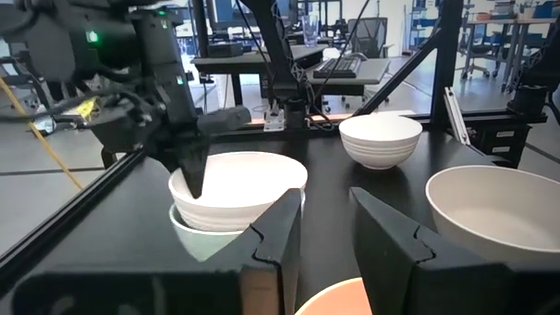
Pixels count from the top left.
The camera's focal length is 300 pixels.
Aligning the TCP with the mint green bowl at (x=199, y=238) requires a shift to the left.
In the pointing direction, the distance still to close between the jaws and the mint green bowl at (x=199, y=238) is one hundred thirty-eight millimetres.
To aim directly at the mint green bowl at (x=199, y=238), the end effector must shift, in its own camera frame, down.
